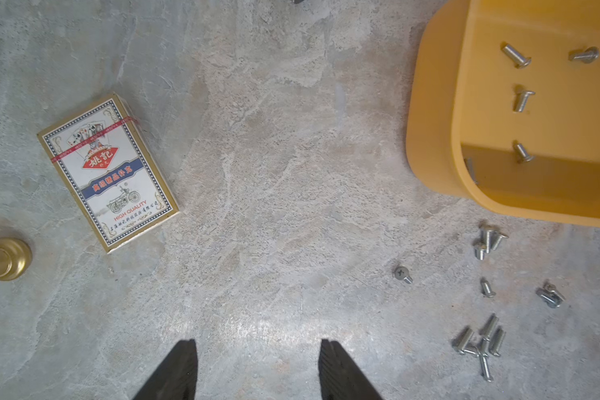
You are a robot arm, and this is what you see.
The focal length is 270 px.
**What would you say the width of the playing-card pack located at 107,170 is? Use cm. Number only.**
5.7

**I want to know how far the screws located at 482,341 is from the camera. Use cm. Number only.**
24.5

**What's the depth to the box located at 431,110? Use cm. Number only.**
18.2

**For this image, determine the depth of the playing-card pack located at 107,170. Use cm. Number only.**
18.2

